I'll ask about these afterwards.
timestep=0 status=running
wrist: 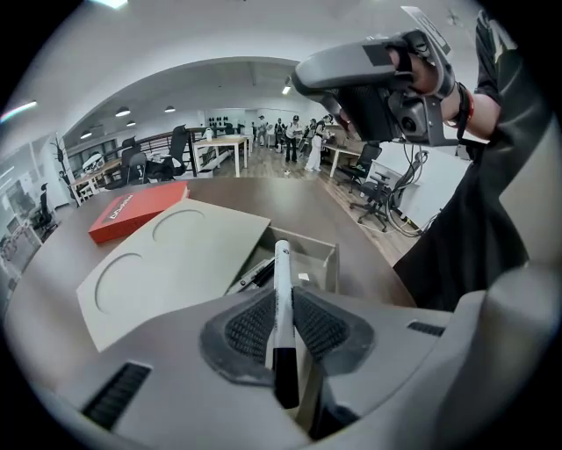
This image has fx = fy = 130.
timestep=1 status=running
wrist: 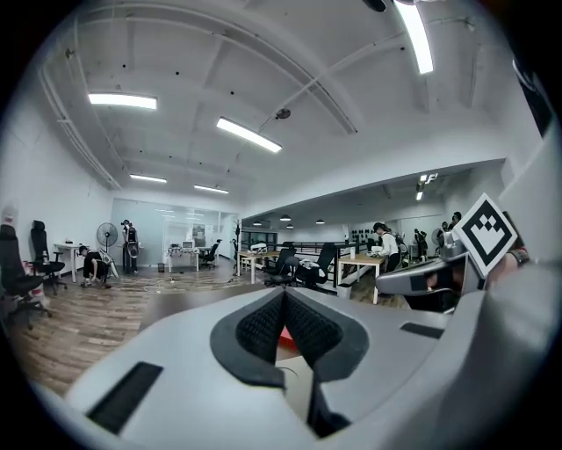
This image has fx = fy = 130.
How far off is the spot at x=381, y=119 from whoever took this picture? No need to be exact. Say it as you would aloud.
One hundred seventy-eight centimetres.

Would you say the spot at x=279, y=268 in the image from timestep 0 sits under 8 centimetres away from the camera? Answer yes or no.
No.

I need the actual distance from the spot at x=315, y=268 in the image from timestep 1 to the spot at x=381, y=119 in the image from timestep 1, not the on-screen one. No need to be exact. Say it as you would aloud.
Three hundred seventeen centimetres.

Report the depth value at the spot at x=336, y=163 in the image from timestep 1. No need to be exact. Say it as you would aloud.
Two hundred fifty-seven centimetres.

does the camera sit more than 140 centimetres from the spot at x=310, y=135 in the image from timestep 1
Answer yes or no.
Yes.

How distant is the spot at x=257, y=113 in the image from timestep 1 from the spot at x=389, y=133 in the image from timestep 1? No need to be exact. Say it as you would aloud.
Two hundred fifty-five centimetres.

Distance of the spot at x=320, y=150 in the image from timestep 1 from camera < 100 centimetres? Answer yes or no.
No.

